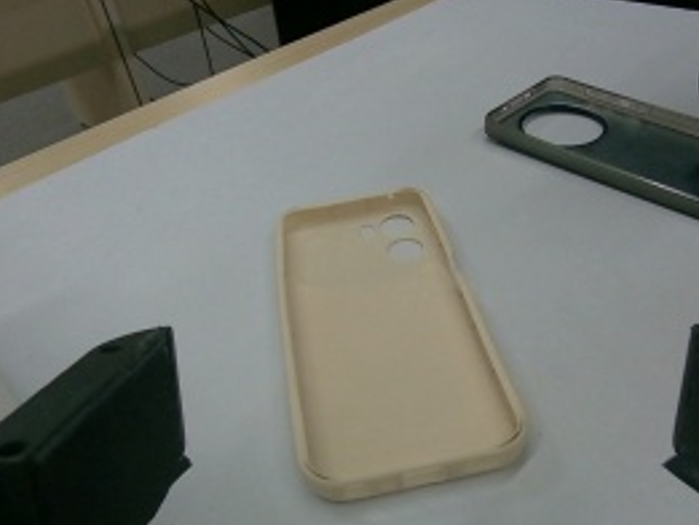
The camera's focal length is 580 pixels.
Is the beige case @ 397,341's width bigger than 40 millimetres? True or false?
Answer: True.
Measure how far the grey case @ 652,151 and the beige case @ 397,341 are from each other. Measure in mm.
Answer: 202
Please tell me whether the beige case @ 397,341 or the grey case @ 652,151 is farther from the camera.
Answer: grey case
